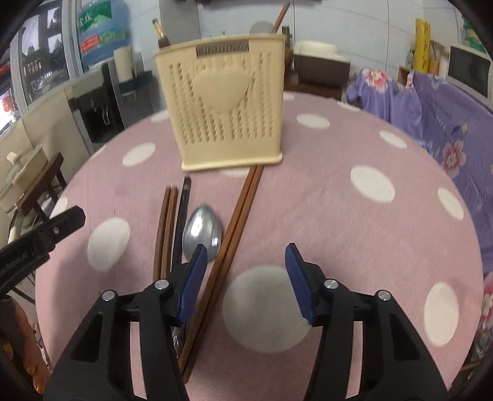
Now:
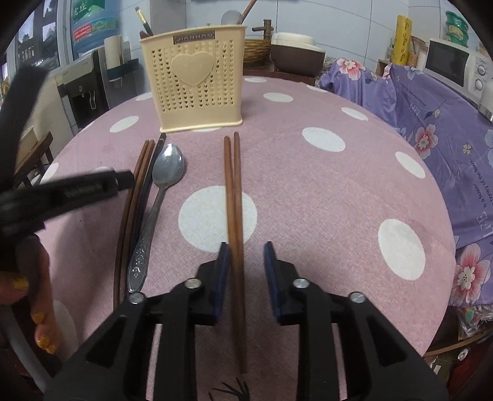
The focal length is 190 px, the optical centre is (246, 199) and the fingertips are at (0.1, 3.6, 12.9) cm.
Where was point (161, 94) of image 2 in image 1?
[183, 122]
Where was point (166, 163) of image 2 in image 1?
[199, 235]
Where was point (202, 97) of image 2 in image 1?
[234, 127]
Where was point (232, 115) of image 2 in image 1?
[271, 150]
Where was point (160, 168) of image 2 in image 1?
[192, 239]
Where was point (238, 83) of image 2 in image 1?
[279, 109]
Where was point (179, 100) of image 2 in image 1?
[205, 129]
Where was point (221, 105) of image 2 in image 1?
[258, 137]
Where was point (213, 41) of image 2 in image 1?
[247, 54]
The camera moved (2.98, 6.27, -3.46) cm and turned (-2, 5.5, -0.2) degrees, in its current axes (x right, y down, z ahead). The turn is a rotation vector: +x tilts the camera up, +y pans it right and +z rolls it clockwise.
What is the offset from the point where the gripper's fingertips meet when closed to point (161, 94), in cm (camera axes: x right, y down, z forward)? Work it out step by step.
Match in image 1: (183, 122)
Lens distortion: too large to triangulate
Depth ≈ 22.3 cm
Right of the camera ≈ -12.2 cm
Down from the camera ≈ -15.1 cm
Offset = (right, down, depth) - fingertips = (-12.2, -15.1, 22.3) - (0.1, 3.6, 12.9) = (-12.3, -18.7, 9.4) cm
Between the fingers? no
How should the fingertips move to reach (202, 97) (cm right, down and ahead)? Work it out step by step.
Match in image 1: (234, 127)
Lens distortion: too large to triangulate
Depth ≈ 23.8 cm
Right of the camera ≈ -6.3 cm
Down from the camera ≈ -14.5 cm
Offset = (right, down, depth) - fingertips = (-6.3, -14.5, 23.8) - (0.1, 3.6, 12.9) = (-6.4, -18.1, 10.9) cm
Between the fingers? no
